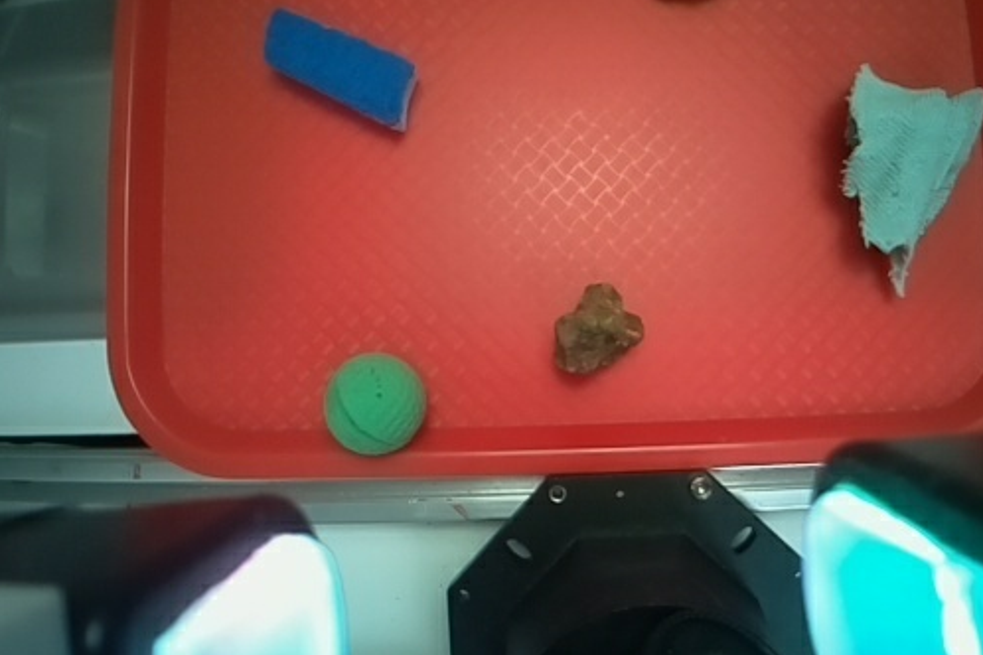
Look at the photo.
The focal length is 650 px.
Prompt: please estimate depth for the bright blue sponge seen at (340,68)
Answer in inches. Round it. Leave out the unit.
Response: 11

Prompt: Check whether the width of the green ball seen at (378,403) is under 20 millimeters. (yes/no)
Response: No

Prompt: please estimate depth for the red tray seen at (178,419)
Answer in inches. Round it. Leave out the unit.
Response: 11

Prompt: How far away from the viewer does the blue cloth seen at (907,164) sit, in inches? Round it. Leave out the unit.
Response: 10

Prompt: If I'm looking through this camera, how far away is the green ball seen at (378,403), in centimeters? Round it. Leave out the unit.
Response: 25

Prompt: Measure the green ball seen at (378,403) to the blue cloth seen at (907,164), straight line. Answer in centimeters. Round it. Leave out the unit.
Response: 23

